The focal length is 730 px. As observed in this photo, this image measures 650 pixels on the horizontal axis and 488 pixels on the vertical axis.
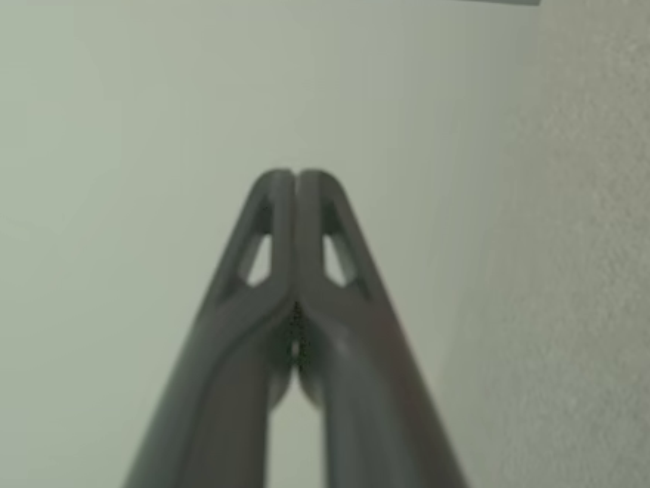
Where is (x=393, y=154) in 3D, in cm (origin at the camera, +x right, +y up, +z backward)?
(8.4, 11.0, -88.0)

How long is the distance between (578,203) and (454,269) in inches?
25.58

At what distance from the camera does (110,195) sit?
2.978 feet

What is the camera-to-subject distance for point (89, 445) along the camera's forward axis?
47.94 inches

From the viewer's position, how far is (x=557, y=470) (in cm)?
35.5

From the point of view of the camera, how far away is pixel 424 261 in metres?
0.987

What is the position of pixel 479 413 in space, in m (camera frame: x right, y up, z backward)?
(0.099, -0.107, -0.482)

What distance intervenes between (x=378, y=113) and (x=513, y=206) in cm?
42.6

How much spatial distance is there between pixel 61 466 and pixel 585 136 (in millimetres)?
1150

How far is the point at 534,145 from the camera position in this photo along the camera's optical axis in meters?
0.415

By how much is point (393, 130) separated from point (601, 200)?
551 mm

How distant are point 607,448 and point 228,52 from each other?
0.608 meters

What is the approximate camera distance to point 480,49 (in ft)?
2.601

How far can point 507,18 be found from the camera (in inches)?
30.31

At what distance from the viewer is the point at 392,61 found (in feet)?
2.629

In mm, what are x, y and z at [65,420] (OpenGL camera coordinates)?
(-409, -276, -1176)

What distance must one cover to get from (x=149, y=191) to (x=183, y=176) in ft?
0.164

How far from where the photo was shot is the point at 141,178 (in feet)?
2.934
